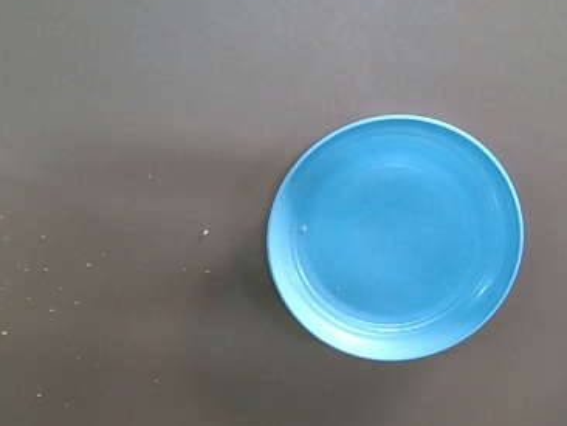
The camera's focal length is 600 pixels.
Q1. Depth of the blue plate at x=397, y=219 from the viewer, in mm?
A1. about 482 mm

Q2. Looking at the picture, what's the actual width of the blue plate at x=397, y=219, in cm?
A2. about 19.8 cm

